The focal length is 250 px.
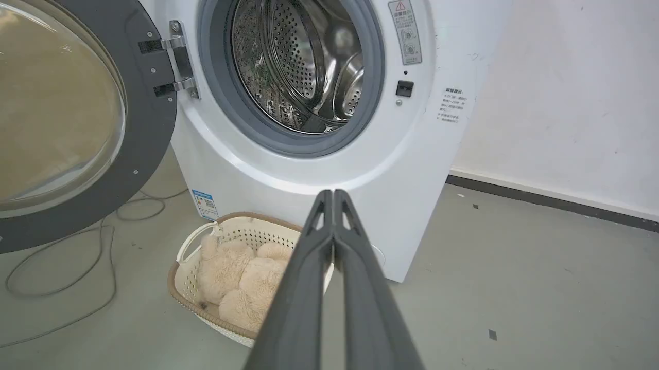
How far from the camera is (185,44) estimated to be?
451mm

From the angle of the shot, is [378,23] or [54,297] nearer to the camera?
[378,23]

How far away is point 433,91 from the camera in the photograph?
344mm

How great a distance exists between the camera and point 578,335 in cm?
54.2

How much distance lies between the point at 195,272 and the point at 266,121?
1.183 feet

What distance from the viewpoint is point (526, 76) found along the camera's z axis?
685mm

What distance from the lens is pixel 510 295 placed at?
626mm

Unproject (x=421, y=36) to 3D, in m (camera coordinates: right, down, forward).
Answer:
(0.123, -0.192, 0.326)

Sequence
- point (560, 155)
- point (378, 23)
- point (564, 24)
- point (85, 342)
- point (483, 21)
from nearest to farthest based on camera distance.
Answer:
point (483, 21)
point (378, 23)
point (85, 342)
point (564, 24)
point (560, 155)

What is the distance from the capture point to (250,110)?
0.564 m

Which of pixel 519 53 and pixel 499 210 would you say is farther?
pixel 499 210

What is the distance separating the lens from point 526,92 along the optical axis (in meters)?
0.707

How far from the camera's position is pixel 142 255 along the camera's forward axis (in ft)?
2.265

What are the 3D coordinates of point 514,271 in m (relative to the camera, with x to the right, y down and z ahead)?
(0.516, 0.244, 0.684)

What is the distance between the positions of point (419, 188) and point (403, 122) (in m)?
0.119

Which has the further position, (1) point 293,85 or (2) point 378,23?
(1) point 293,85

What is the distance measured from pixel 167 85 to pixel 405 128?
0.437 metres

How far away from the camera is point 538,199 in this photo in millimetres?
877

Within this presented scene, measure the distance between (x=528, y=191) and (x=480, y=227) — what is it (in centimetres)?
25.5

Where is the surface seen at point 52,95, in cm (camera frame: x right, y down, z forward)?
(-38.7, -12.3, 33.6)

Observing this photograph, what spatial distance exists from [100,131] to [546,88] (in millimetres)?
1040

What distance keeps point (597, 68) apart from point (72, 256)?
1.506m

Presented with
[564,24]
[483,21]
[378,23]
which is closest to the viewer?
[483,21]
